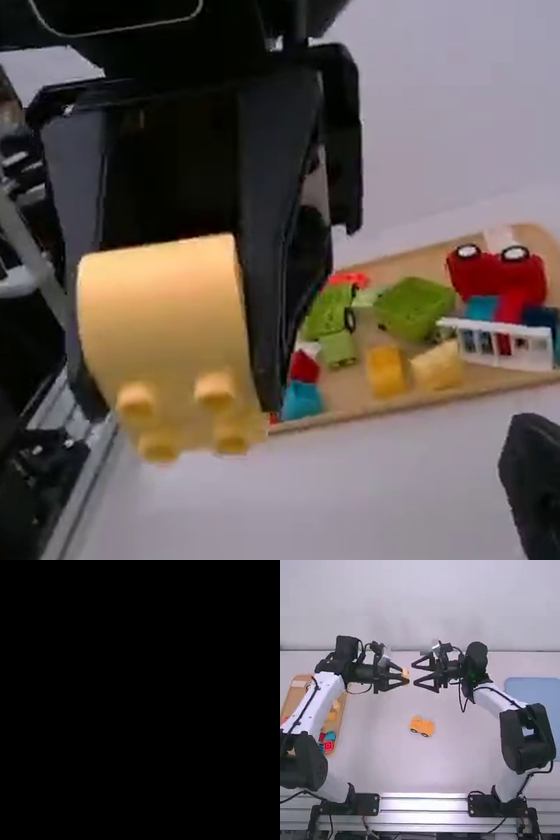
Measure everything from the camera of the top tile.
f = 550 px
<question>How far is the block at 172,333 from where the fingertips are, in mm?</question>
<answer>26mm</answer>
